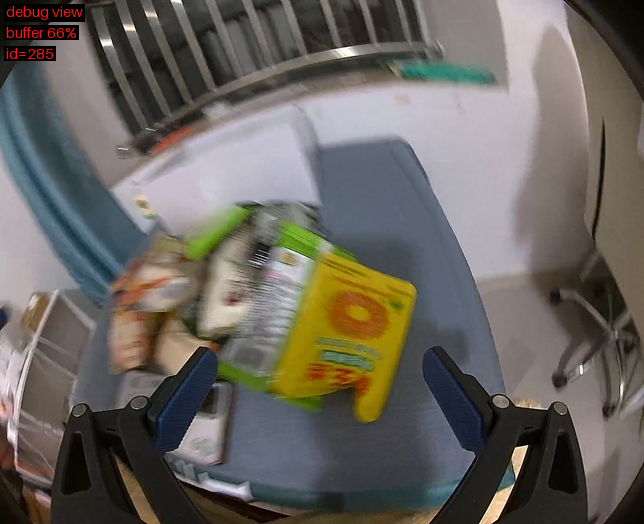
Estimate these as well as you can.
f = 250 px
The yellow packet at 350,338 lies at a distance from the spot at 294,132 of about 22.9 centimetres.
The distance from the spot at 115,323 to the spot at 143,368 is 7.2 centimetres.
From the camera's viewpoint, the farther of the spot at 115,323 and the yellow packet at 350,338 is the spot at 115,323.
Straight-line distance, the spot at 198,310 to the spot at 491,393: 25.8 centimetres.
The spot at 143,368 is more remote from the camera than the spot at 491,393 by 8.2 centimetres.
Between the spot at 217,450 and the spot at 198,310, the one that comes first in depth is the spot at 217,450.
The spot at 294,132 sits 24.9 centimetres from the camera.
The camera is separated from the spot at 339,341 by 16.8 centimetres.
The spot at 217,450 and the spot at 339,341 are 13.3 centimetres apart.
